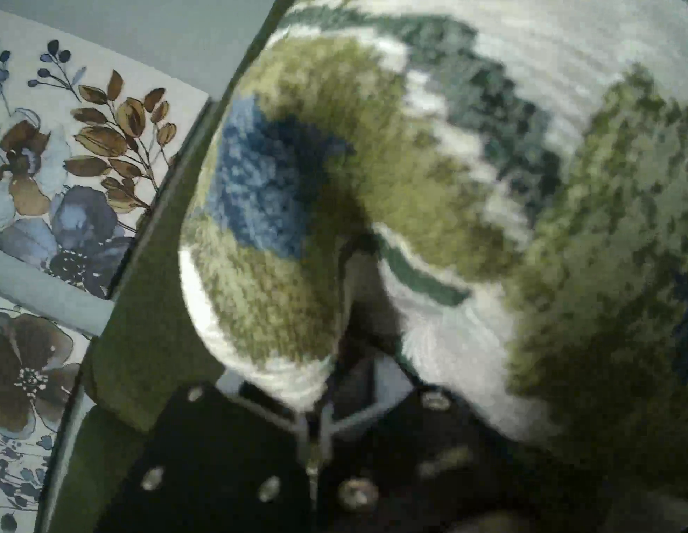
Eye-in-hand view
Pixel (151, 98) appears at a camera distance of 805 millimetres.
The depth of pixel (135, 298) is 476 millimetres.
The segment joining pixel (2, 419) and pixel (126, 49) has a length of 1043 millimetres.
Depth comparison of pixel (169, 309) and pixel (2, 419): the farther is pixel (2, 419).
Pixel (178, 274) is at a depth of 474 millimetres.
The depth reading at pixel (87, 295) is 736 millimetres.
